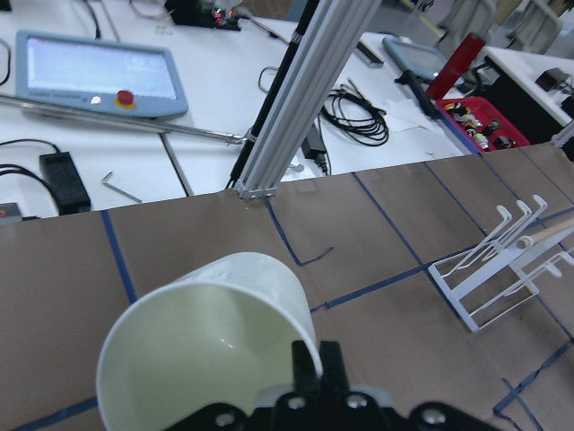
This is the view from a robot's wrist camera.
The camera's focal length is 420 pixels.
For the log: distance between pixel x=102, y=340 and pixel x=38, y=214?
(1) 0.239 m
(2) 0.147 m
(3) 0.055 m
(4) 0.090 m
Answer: (1) 0.239 m
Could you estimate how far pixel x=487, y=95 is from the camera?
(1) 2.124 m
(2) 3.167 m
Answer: (1) 2.124 m
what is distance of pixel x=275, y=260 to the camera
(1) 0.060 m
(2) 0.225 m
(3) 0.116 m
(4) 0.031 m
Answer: (2) 0.225 m
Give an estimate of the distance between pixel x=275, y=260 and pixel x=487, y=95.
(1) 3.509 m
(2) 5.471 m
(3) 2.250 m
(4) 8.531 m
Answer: (3) 2.250 m
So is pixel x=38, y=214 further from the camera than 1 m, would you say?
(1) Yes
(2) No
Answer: (2) No
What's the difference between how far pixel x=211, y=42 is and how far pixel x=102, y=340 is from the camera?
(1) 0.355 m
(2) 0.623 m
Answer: (2) 0.623 m
